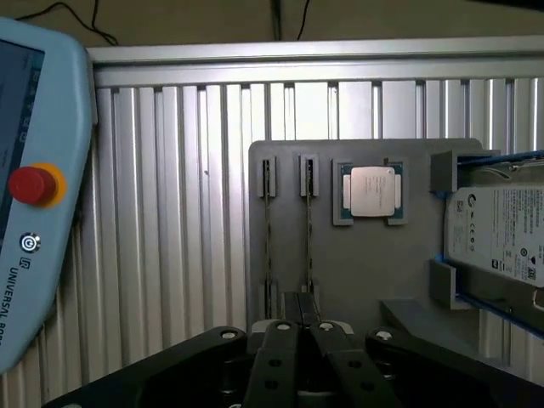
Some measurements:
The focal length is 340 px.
width across the square silver processor chip - 3.8 centimetres.
